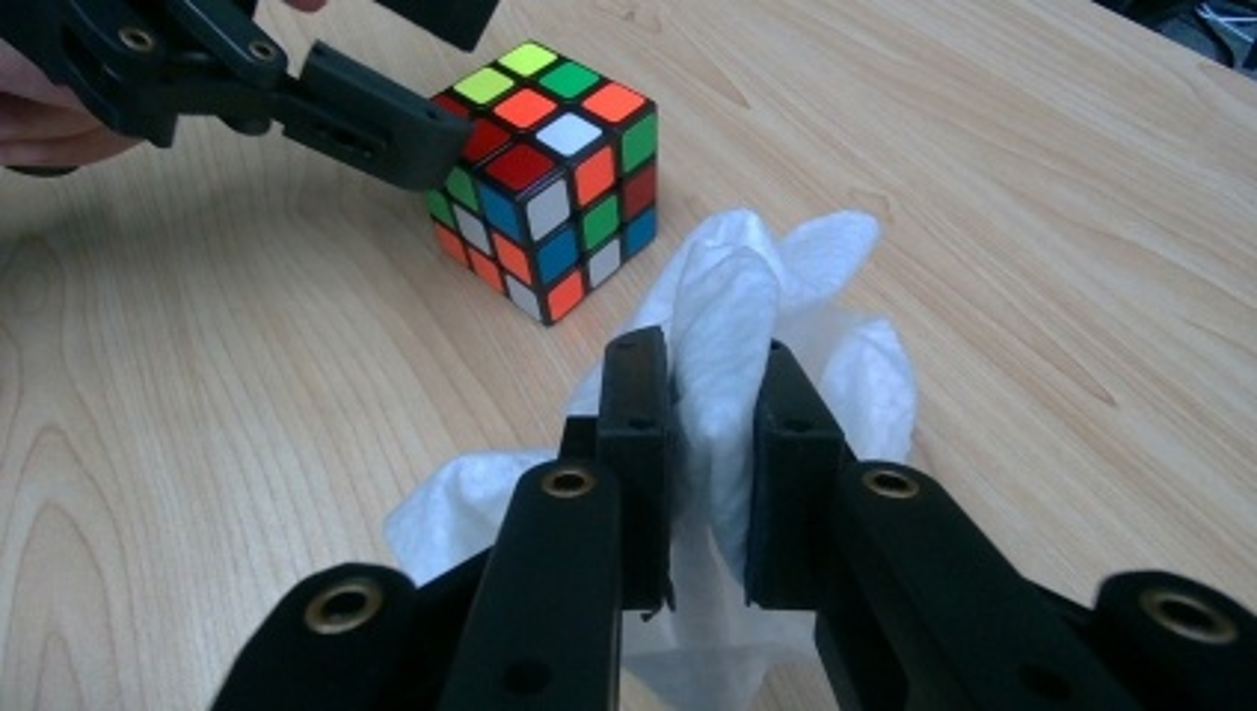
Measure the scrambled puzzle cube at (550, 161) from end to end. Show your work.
Actual span ≈ 8.1 cm
Edge pixels: (449, 250), (633, 91)
Span in the image = sqrt((633 - 449)^2 + (250 - 91)^2) = 243 px
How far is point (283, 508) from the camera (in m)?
0.180
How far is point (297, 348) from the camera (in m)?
0.211
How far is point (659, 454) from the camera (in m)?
0.075
